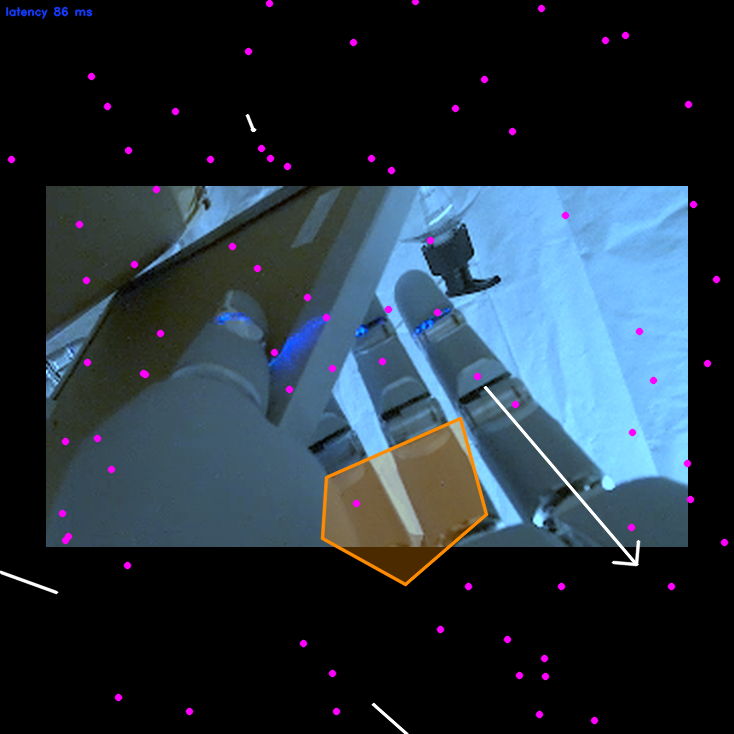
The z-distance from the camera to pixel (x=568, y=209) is 65.2 cm.
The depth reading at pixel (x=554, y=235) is 67.2 cm.
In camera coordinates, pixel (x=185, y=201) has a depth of 26.7 cm.
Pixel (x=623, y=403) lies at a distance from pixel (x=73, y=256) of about 74.9 cm.
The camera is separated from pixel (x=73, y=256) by 18.9 cm.
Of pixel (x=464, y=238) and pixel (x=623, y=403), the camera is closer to pixel (x=464, y=238).
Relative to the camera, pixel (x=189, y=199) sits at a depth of 27.2 cm.
